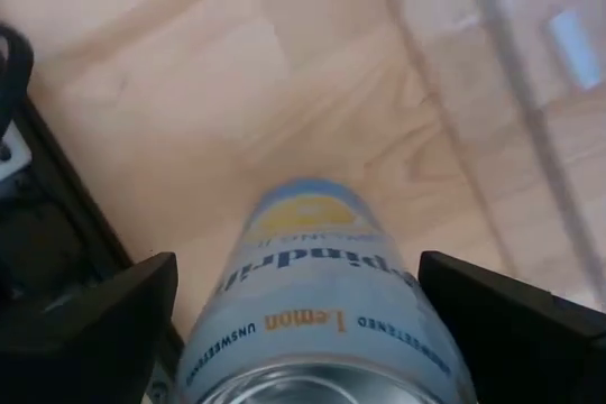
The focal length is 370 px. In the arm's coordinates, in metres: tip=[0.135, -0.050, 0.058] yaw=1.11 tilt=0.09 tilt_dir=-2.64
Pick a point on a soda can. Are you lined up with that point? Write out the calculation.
Soda can: at (306, 229)
Going straight down, the gripper lands at: (297, 270)
Offset right in the image ≈ 0.002 m
Offset up in the image ≈ 0.016 m
Image right, in the arm's axes = (cos(yaw), sin(yaw)) = (cos(1.11), sin(1.11)) = (0.445, 0.896)
Image up, in the arm's axes = (-sin(yaw), cos(yaw)) = (-0.896, 0.445)
Move = offset right · image right + offset up · image up = 0.002 · (0.445, 0.896) + 0.016 · (-0.896, 0.445) = (-0.013, 0.009) m
New position = tip + move = (0.135, -0.050) + (-0.013, 0.009) = (0.122, -0.041) m
Length of the move = √((-0.013)² + 0.009²) = 0.016 m
Lined up (within 0.02 m)? 0.016 < 0.02, so yes
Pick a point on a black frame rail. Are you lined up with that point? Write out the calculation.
Black frame rail: at (84, 216)
Going straight down, the gripper lands at: (297, 270)
Offset right in the image ≈ -0.103 m
Offset up in the image ≈ -0.006 m, ignoring height (the point only appears above the landing spot because of the viewpoint)
Image right, in the arm's axes = (cos(yaw), sin(yaw)) = (cos(1.11), sin(1.11)) = (0.445, 0.896)
Image up, in the arm's axes = (-sin(yaw), cos(yaw)) = (-0.896, 0.445)
Move = offset right · image right + offset up · image up = -0.103 · (0.445, 0.896) + (-0.006) · (-0.896, 0.445) = (-0.040, -0.095) m
New position = tip + move = (0.135, -0.050) + (-0.040, -0.095) = (0.095, -0.145) m
Length of the move = √((-0.040)² + (-0.095)²) = 0.103 m
Lined up (within 0.02 m)? 0.103 ≥ 0.02, so no
